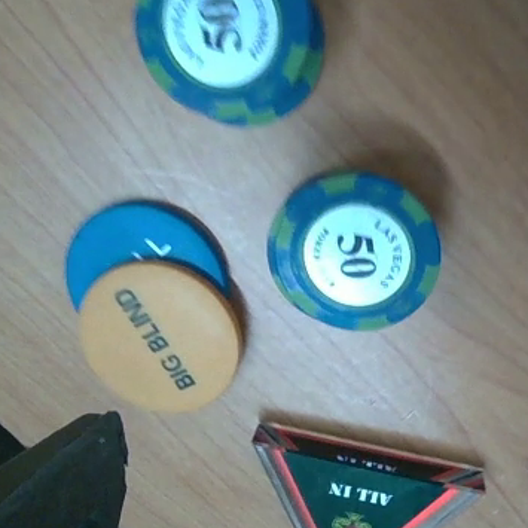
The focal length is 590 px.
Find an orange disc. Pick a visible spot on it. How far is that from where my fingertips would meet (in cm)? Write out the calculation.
Where the fingertips would meet: at (329, 443), depth ≈ 9.5 cm
Orange disc: at (162, 341), depth ≈ 16.7 cm
Forward = object depth − fingertip depth = 16.7 − 9.5 = 7.2 cm
Right of the fingertips ≈ -4.7 cm
Down from the fingertips ≈ -0.4 cm
Distance = √(forward² + right² + down²) = √(7.2² + (-4.7)² + (-0.4)²) = 8.6 cm
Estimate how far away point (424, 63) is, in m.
0.14
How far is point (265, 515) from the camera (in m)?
0.19
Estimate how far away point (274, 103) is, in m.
0.13
